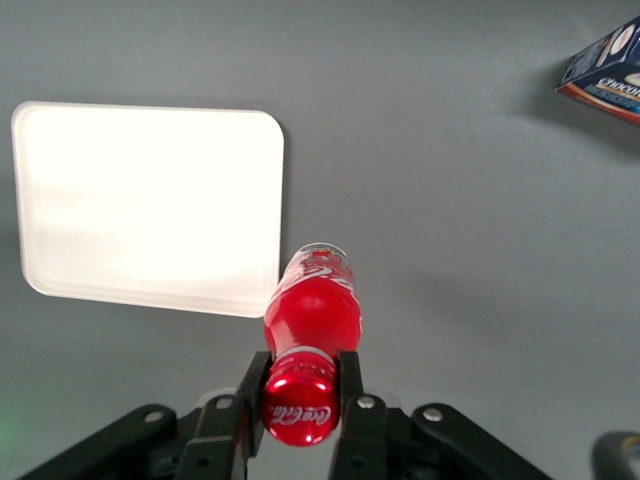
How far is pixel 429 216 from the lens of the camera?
462 mm

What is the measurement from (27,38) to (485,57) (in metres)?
0.557

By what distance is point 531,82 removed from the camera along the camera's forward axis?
0.425 metres

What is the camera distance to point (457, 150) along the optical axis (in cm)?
44.5

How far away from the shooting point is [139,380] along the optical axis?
543 mm

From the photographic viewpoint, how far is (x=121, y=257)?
0.514 metres

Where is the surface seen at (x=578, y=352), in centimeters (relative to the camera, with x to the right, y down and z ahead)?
(31.1, 13.7, 46.8)

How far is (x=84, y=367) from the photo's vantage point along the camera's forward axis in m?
0.549

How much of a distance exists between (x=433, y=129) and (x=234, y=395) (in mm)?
404

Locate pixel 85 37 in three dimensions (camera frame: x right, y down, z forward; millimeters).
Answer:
(-296, -251, 472)

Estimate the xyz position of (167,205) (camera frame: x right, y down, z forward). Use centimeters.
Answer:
(-20.2, -4.5, 49.4)

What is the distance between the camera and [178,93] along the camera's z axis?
18.52 inches

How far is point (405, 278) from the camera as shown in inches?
18.79

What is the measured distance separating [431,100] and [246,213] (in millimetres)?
258

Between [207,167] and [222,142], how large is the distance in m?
0.037

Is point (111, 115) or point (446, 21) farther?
point (111, 115)

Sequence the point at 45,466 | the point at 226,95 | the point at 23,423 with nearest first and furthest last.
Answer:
the point at 45,466
the point at 226,95
the point at 23,423

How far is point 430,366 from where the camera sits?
0.492m

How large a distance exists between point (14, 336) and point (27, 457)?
0.197 meters

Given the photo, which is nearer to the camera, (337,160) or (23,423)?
(337,160)

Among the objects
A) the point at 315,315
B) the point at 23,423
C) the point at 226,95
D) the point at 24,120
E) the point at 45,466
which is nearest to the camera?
the point at 45,466

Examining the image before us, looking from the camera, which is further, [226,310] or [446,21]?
[226,310]

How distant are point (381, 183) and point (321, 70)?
0.489ft
